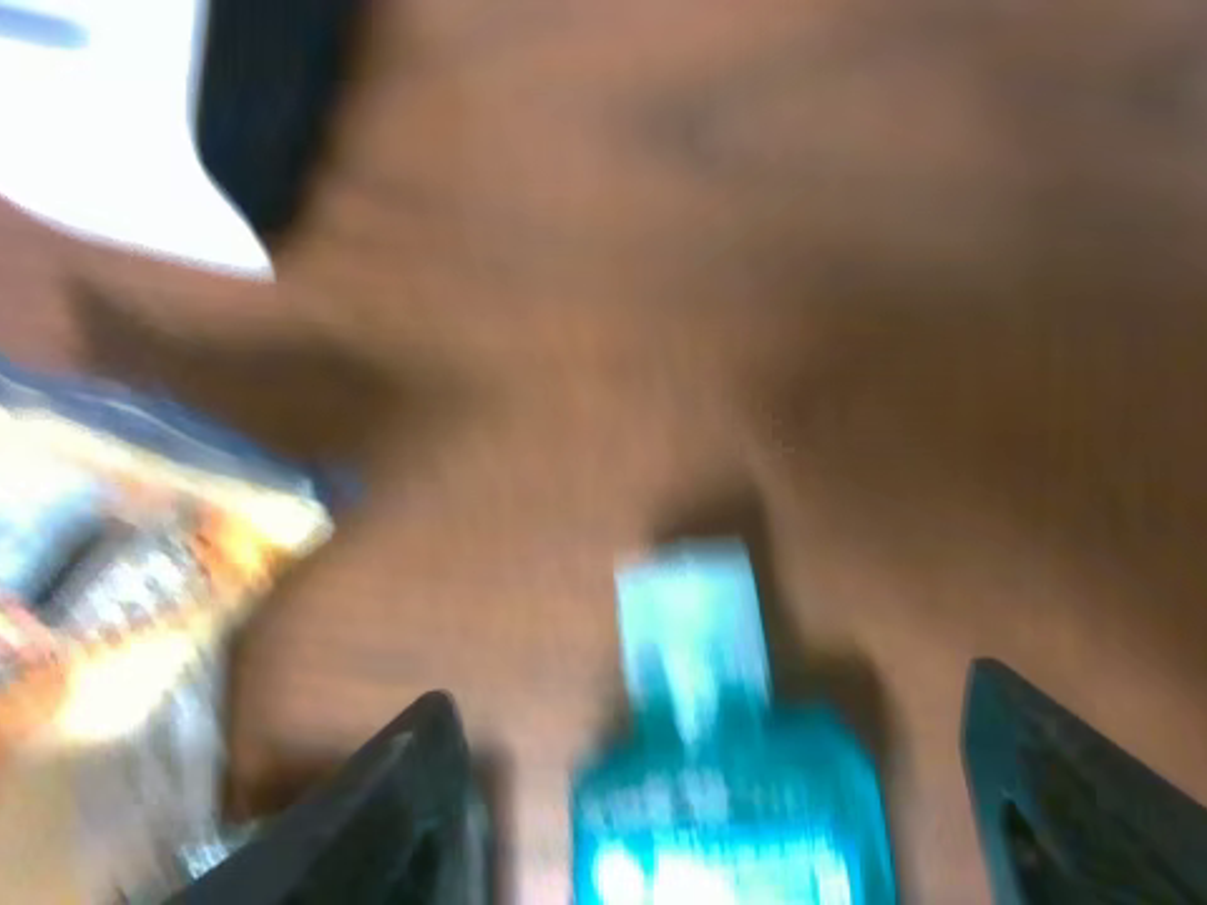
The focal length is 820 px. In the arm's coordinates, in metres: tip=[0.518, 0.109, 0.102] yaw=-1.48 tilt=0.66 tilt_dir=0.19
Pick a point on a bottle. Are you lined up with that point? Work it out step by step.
Bottle: at (725, 803)
Going straight down, the gripper lands at: (719, 696)
Gap right in the picture: about 0.001 m
Gap up in the picture: about -0.020 m
Picture right, in the arm's axes = (cos(yaw), sin(yaw)) = (cos(-1.48), sin(-1.48)) = (0.091, -0.996)
Picture up, in the arm's axes = (-sin(yaw), cos(yaw)) = (0.996, 0.091)
Move = gap right * picture right + gap up * picture up = 0.001 * (0.091, -0.996) + (-0.020) * (0.996, 0.091) = (-0.020, -0.003) m
Target = tip + move = (0.518, 0.109) + (-0.020, -0.003) = (0.498, 0.106) m
Length of the move = sqrt((-0.020)^2 + (-0.003)^2) = 0.02022 m
Lined up (within 0.02 m)? 0.02022 >= 0.02, so no
